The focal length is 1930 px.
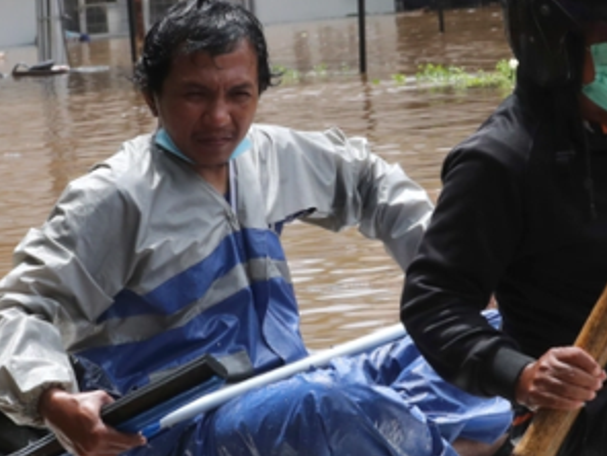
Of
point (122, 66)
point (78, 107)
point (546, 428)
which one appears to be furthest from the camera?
point (122, 66)

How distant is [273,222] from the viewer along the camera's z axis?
449 cm

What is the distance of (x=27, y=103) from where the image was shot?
2485cm

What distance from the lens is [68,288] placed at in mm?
4192

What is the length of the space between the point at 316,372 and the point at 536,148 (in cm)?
85

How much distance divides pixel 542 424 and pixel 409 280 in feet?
1.36

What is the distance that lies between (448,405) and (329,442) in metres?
0.50

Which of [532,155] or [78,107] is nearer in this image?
[532,155]

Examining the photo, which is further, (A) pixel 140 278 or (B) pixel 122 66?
(B) pixel 122 66

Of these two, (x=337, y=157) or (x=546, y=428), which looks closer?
(x=546, y=428)

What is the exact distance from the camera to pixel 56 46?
34079 millimetres

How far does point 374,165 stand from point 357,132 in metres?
11.9

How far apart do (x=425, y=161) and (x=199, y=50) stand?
9.29 m

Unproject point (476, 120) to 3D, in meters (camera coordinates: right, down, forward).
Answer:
(1.47, -0.91, 16.38)

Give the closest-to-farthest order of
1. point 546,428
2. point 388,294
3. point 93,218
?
1. point 546,428
2. point 93,218
3. point 388,294

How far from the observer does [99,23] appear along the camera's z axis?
165 ft

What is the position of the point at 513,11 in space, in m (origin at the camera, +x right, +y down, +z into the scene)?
(0.42, -0.43, 3.87)

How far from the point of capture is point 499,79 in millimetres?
21462

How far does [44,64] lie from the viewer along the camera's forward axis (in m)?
32.8

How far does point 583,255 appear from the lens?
151 inches

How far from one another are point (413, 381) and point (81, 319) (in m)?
0.80

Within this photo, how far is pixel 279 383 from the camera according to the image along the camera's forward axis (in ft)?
13.7

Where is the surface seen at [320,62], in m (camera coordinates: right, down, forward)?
(0.26, -2.46, 28.86)
